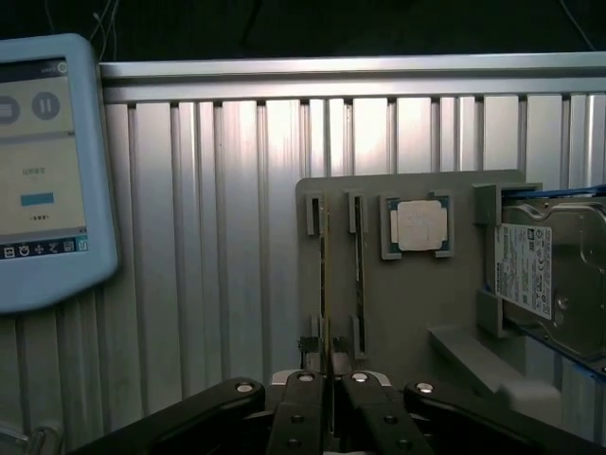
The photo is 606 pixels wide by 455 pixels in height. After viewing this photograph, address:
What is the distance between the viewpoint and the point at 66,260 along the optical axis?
31.4 centimetres

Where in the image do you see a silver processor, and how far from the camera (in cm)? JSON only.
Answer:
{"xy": [417, 226], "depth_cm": 32.2}

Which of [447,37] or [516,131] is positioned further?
[447,37]

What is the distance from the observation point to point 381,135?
0.341 metres

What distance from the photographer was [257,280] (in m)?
0.350

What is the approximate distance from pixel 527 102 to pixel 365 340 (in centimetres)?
26.1

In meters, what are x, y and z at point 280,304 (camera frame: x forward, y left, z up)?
(0.350, 0.020, -0.068)

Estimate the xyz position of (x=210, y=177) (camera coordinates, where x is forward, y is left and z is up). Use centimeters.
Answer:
(34.6, 8.4, 5.0)

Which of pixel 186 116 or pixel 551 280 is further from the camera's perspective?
pixel 186 116

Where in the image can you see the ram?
[324,284]

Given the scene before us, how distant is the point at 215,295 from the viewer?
1.152ft

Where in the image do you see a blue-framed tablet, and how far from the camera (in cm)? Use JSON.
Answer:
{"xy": [43, 170], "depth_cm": 31.4}

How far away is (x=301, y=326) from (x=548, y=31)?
1301mm

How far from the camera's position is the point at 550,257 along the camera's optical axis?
240 millimetres

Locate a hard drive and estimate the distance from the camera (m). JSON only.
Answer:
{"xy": [535, 271], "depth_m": 0.257}

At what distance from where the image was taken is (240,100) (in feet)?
1.127

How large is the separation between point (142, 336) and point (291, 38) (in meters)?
1.025

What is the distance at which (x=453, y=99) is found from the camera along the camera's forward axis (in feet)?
1.109

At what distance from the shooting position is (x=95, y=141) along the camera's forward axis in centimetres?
31.3

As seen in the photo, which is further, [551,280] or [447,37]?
[447,37]

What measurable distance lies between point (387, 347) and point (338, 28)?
3.448 feet
